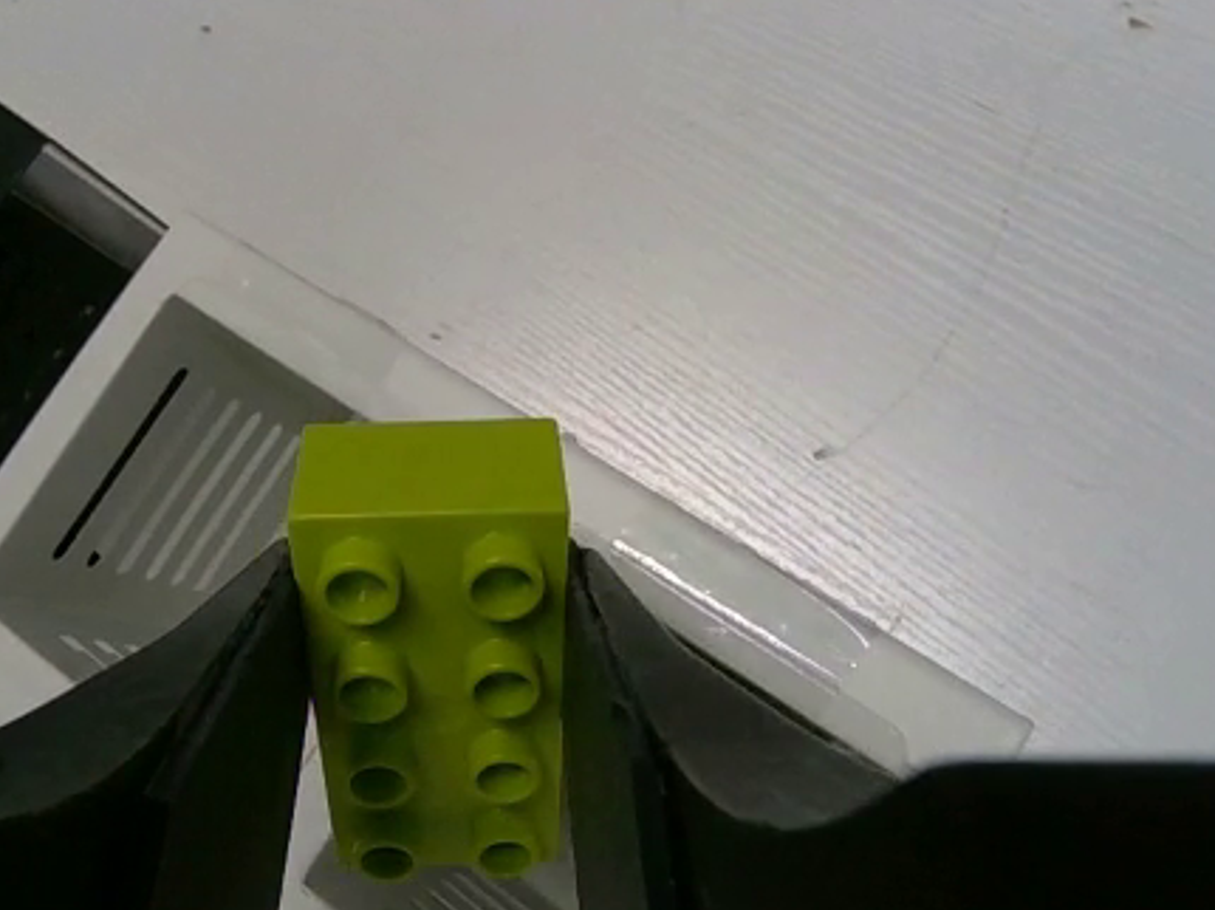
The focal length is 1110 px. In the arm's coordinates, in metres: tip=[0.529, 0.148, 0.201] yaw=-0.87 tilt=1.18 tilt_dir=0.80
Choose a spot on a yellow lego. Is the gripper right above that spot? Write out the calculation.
Yellow lego: pixel (425, 529)
Going straight down, the gripper lands at: (440, 571)
Error right in the image ≈ 0.004 m
Error up in the image ≈ 0.002 m
Image right, in the arm's axes = (cos(yaw), sin(yaw)) = (cos(-0.87), sin(-0.87)) = (0.645, -0.764)
Image up, in the arm's axes = (-sin(yaw), cos(yaw)) = (0.764, 0.645)
Move = error right · image right + error up · image up = 0.004 · (0.645, -0.764) + 0.002 · (0.764, 0.645) = (0.004, -0.002) m
Target = tip + move = (0.529, 0.148) + (0.004, -0.002) = (0.533, 0.146) m
Distance to move = √(0.004² + (-0.002)²) = 0.004 m
Lined up (within 0.02 m)? 0.004 < 0.02, so yes
